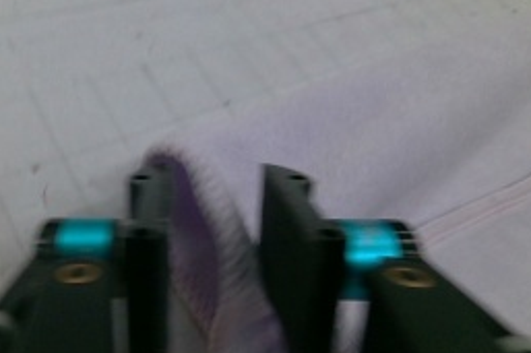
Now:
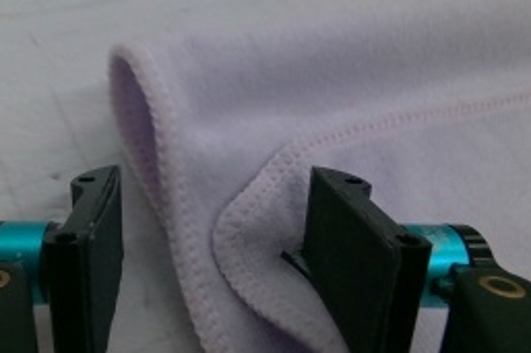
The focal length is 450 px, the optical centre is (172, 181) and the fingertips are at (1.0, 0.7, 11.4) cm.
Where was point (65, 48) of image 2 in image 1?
[41, 50]
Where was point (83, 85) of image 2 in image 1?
[59, 85]
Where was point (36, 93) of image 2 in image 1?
[14, 92]
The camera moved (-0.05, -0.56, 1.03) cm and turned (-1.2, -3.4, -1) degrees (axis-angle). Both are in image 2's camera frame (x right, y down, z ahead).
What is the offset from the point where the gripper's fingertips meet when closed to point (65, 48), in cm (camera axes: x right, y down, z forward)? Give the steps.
In image 1: (41, 50)
Lens distortion: small
Corrected for the turn = (41, 50) rotated by (1.2, 3.4, 1) degrees = (71, 40)
Shift in y = 40 - 48 = -8 px, too small to triangulate
Depth by eye ≈ 13.7 cm
Right of the camera = (x - centre x) · depth / focal length = (65 - 172) · 13.7 / 450 = -3.3 cm
Down from the camera = (y - centre y) · depth / focal length = (48 - 181) · 13.7 / 450 = -4.0 cm
Offset = (right, down, depth) - fingertips = (-3.3, -4.0, 13.7) - (1.0, 0.7, 11.4) = (-4.3, -4.7, 2.3) cm
Is that point where the fingertips would close? no
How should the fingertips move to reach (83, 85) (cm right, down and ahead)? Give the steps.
In image 1: (59, 85)
Lens distortion: small, but the parallax is too slight for a reliable depth
Depth by eye ≈ 13.2 cm
Right of the camera = (x - centre x) · depth / focal length = (83 - 172) · 13.2 / 450 = -2.6 cm
Down from the camera = (y - centre y) · depth / focal length = (85 - 181) · 13.2 / 450 = -2.8 cm
Offset = (right, down, depth) - fingertips = (-2.6, -2.8, 13.2) - (1.0, 0.7, 11.4) = (-3.6, -3.5, 1.8) cm
Is that point where the fingertips would close? no
